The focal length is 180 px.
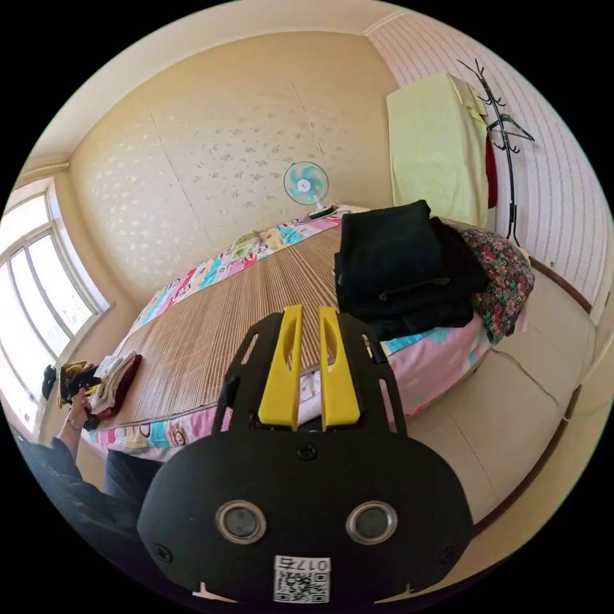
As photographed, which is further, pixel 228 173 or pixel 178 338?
pixel 228 173

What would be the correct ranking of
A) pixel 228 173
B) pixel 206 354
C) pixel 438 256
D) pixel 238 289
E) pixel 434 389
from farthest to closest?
pixel 228 173 > pixel 238 289 > pixel 206 354 > pixel 434 389 > pixel 438 256

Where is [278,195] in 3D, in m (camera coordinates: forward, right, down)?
(1.658, -0.293, -1.270)

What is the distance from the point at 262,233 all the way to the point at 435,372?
194.7 cm

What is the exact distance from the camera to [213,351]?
0.592 meters

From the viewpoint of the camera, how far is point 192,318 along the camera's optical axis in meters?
0.873

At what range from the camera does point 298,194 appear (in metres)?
1.460

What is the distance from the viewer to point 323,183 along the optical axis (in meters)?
1.373

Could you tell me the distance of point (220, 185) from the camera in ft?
4.761

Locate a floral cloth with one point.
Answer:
(502, 281)

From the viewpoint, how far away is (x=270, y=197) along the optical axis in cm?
164.8

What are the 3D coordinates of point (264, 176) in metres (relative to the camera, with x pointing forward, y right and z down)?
(1.507, -0.430, -1.432)

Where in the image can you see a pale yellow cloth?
[435, 146]

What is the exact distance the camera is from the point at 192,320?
85.3cm

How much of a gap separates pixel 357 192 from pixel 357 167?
0.309 m

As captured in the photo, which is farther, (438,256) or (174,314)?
(174,314)

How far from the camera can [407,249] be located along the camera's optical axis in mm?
260

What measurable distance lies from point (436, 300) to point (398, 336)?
0.345 ft

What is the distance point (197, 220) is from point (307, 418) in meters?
2.124
